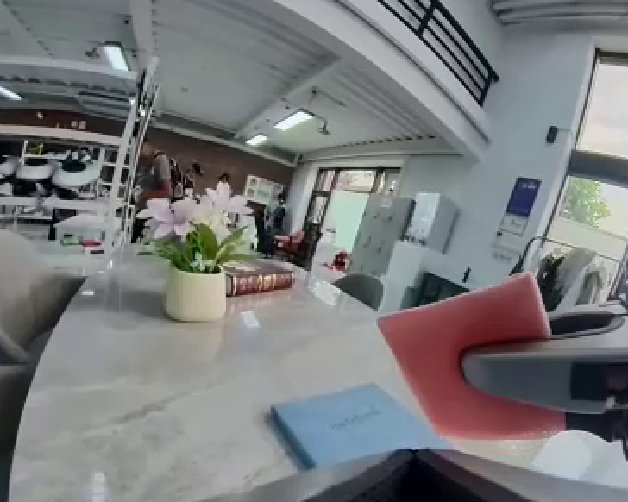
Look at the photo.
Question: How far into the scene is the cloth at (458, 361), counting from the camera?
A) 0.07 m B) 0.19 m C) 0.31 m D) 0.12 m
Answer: D)

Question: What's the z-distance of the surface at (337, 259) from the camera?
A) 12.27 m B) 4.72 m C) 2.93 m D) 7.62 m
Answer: B)

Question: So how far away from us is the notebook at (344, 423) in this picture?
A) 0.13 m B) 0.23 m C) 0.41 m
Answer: B)

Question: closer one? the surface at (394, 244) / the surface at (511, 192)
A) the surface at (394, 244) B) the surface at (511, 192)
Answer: B)

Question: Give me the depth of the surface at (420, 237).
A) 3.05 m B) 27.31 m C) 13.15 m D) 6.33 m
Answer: A)

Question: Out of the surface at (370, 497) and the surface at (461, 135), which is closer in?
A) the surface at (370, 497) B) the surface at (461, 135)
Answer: A)

